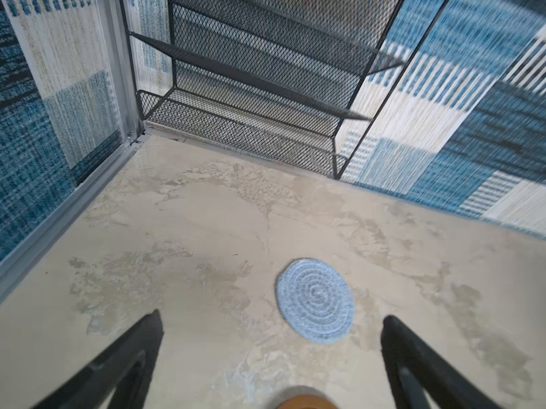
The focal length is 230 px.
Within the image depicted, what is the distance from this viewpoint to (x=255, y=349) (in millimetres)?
257

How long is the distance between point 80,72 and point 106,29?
0.272 feet

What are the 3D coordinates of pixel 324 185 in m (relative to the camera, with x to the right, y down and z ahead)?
(0.108, -0.039, 0.490)

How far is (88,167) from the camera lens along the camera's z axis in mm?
408

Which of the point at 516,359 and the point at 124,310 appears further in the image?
the point at 516,359

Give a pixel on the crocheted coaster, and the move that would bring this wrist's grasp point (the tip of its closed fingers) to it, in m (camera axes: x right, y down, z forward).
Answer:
[316,300], offset (0.058, 0.070, 0.209)

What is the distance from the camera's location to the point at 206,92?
0.428 meters

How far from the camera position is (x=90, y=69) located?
35.6 cm

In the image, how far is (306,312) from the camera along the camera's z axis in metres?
0.292

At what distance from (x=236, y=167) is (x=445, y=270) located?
16.54 inches

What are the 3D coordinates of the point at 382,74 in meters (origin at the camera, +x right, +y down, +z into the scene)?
(0.193, -0.215, 0.401)

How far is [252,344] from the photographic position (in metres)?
0.259

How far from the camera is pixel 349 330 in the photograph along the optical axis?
29.7 cm

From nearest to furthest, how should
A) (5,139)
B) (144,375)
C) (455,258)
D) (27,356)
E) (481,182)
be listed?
(144,375) → (27,356) → (5,139) → (455,258) → (481,182)

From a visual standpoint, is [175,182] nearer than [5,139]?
No

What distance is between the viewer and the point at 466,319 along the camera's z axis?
0.352 meters

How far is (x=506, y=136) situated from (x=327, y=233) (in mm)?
411

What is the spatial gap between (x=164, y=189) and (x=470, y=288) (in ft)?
1.763
